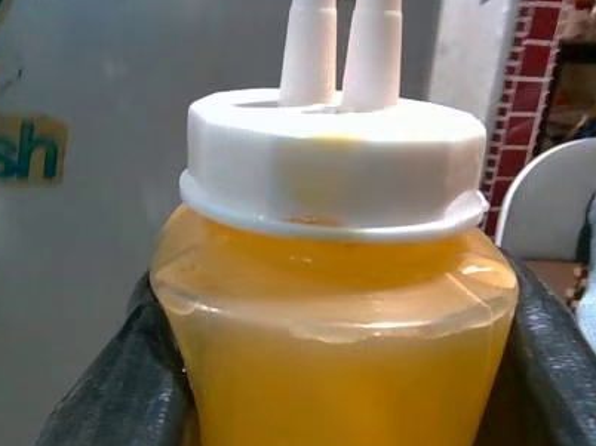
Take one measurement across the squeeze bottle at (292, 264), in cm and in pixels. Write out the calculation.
True span ≈ 4.1 cm
Edge pixels: (154, 285), (485, 237)
Span in pixels = √((485 − 154)² + (285 − 237)²) = 334 px
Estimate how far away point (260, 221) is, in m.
0.061
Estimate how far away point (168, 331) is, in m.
0.067
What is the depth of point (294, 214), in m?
0.060
